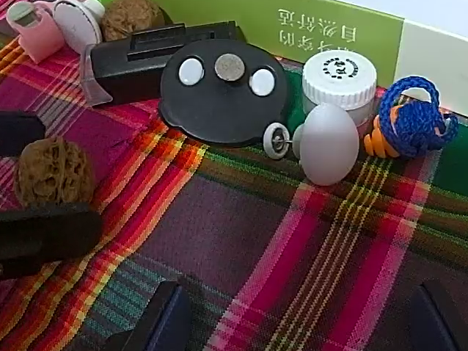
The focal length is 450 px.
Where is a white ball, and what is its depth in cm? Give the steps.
Location: (329, 147)
Endpoints: (323, 185), (335, 105)
Apparent span = sqrt((335 - 323)**2 + (185 - 105)**2) = 81 px
Actual span ~ 2.5 cm
Distance = focal length * actual span / apparent span = 450 * 2.5 / 81 = 13.9 cm
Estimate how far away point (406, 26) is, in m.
0.15
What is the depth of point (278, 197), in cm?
14.7
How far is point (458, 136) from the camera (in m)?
0.16
